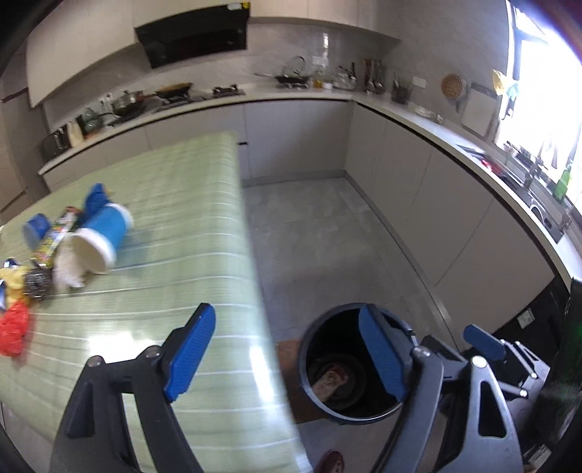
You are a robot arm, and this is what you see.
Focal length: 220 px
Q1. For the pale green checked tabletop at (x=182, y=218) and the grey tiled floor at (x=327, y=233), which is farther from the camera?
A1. The more distant is the grey tiled floor.

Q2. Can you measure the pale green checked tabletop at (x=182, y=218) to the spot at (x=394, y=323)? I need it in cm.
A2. Somewhere around 40.4 centimetres.

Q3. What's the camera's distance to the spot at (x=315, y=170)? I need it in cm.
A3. Around 181.9 centimetres.

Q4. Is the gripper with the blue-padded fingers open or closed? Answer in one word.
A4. Open

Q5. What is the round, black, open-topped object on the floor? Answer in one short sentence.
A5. It is a black bin with some rubbish inside.

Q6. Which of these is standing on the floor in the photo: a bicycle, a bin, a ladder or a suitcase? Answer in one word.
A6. Bin

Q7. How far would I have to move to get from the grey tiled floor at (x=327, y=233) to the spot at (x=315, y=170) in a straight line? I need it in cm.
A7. Roughly 68.3 centimetres.

